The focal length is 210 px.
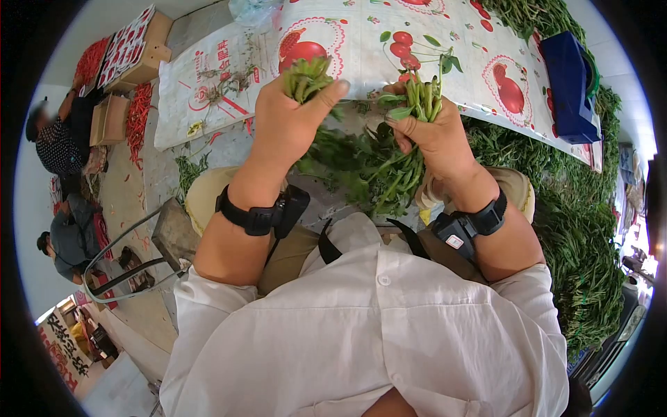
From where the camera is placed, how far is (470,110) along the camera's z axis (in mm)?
215

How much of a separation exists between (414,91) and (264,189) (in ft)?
0.566

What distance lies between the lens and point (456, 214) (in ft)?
0.816

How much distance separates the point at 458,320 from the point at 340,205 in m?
0.624

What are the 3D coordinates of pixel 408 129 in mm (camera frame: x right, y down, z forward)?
(69, -77, 190)

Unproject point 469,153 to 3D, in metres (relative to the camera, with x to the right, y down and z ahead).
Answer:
(0.140, -0.058, 0.191)

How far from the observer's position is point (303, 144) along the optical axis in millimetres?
188

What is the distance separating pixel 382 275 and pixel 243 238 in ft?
0.509

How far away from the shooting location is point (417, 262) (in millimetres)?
223

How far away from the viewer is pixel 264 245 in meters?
0.252

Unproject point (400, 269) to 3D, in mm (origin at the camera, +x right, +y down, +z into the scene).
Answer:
(65, 63, 207)

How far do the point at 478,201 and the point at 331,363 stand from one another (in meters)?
0.218

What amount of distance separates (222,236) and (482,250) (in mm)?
326

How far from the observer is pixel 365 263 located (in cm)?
22.0

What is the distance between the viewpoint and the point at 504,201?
0.197 metres

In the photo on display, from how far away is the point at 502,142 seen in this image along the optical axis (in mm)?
615

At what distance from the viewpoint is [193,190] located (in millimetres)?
284
